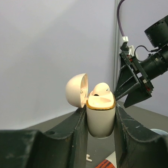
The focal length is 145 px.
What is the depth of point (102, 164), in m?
0.437
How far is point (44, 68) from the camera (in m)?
0.702
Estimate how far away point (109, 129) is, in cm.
11.9
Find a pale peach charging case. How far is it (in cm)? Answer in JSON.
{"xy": [100, 116], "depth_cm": 11.3}
